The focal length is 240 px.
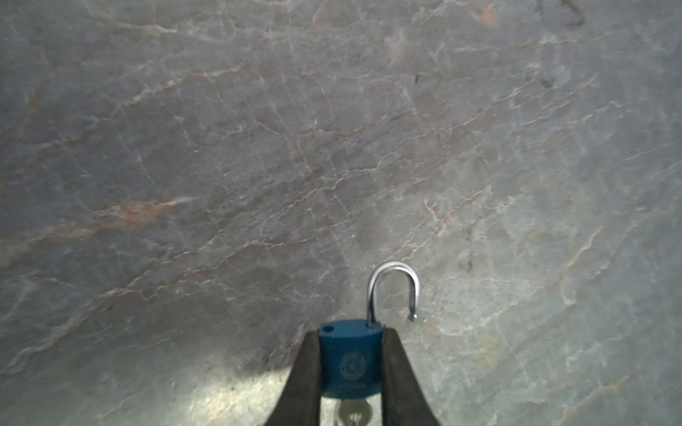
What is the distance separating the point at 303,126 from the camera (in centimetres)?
13.1

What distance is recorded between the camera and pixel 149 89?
0.375ft

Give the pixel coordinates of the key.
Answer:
(353, 413)

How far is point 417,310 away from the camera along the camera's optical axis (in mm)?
140

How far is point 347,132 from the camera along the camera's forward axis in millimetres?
137

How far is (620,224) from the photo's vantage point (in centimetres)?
18.8

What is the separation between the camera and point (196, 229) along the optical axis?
0.377 feet

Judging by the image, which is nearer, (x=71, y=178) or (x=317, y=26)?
(x=71, y=178)

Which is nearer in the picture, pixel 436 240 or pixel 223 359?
pixel 223 359

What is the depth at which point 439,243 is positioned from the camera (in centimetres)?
14.7

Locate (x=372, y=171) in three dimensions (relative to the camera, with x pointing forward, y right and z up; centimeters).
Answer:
(13.9, 1.5, 2.1)

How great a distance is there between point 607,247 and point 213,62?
11.47 inches

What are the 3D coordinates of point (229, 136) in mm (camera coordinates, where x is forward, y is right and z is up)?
(122, -59, 35)

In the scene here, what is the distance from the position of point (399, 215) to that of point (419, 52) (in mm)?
99

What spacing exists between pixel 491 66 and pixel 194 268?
21.7 cm

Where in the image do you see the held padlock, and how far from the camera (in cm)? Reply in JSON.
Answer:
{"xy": [350, 363], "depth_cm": 8.5}

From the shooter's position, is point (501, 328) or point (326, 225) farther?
point (501, 328)

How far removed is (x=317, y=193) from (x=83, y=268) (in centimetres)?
10.7

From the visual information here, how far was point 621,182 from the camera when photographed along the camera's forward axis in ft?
0.63
